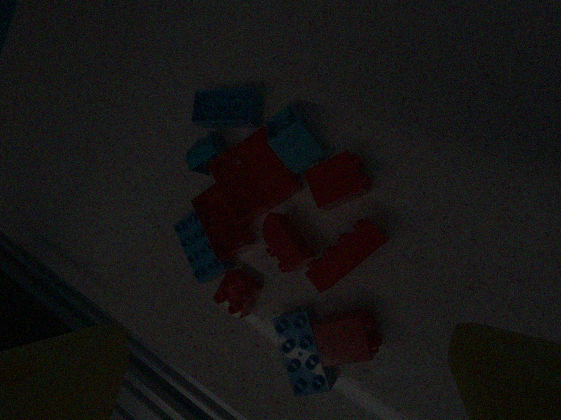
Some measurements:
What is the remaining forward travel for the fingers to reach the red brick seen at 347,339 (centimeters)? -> About 11.5 centimeters
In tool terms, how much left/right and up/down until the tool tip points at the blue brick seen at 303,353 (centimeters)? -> Right by 1.5 centimeters, down by 14.9 centimeters
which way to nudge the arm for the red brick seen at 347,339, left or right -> Right
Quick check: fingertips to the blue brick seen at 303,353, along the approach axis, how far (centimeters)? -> About 12.7 centimeters
